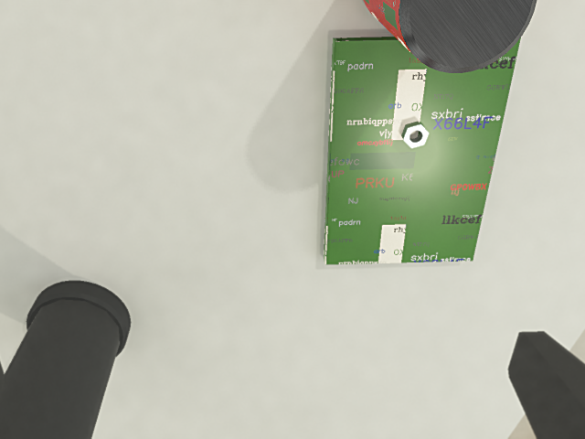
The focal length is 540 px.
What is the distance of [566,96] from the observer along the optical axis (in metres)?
0.41

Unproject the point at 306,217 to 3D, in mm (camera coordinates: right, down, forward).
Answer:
(12, -2, 454)

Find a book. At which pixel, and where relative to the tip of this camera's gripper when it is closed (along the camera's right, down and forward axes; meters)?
[396,178], offset (0.089, -0.060, 0.317)

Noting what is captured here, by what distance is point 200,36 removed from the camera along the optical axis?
0.37 m

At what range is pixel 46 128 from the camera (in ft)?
1.31

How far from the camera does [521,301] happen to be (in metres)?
0.52

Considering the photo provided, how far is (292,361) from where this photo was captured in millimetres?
539

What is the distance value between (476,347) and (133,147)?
38.0 centimetres

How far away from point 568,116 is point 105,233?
382mm

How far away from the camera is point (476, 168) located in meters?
0.43

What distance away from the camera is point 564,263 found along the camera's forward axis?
495mm

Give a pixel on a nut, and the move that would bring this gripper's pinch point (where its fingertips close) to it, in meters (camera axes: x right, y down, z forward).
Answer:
(418,139), offset (0.101, -0.088, 0.296)

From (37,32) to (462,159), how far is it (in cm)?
32.5

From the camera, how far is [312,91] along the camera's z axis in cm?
39.9

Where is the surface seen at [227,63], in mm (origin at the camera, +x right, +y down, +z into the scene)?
(-47, -112, 385)
